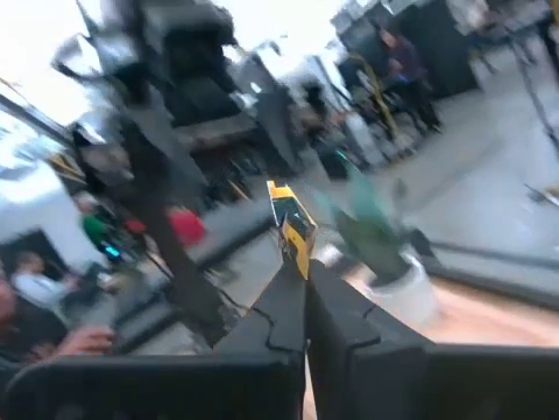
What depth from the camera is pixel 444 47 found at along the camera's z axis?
197.36 inches

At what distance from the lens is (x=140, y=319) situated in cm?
104.2

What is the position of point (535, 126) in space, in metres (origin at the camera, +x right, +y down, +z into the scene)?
(2.316, -0.754, 3.476)

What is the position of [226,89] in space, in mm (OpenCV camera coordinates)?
(-40, -89, 279)

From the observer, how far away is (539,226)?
211.1 centimetres

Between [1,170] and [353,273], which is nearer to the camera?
[353,273]

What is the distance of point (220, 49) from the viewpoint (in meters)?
0.269

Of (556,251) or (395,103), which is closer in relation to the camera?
(556,251)

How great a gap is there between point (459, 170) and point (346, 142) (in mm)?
1942

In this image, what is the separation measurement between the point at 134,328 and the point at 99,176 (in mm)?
868

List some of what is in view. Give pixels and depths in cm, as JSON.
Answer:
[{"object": "small flat yellow tea packet", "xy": [292, 229], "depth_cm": 12.6}]

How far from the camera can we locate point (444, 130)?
4.982 metres

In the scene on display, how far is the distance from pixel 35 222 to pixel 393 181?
3.861 m

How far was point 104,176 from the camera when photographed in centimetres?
26.0

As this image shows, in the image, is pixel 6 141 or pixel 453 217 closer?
pixel 453 217

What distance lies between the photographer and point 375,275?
59.4 centimetres

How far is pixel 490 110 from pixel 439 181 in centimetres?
186.4

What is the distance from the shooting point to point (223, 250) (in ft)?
3.508
